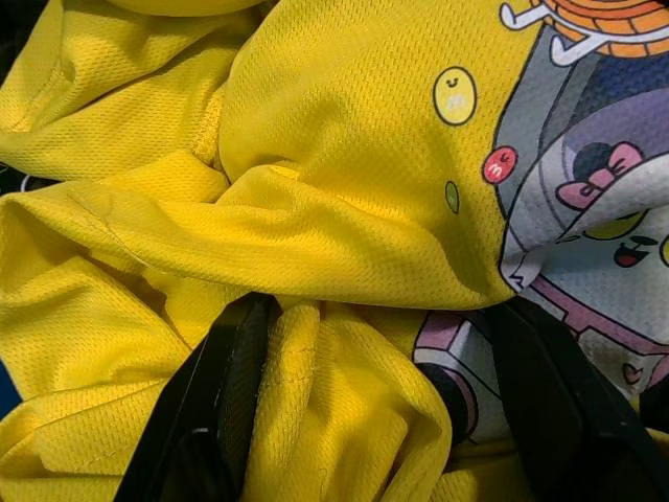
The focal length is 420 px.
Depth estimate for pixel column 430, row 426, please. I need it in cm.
8.7 centimetres
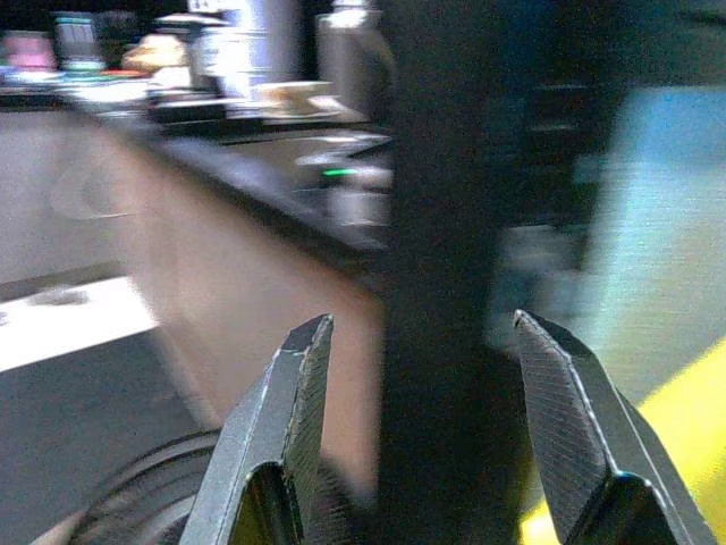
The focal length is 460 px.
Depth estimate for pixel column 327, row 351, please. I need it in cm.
10.3 centimetres
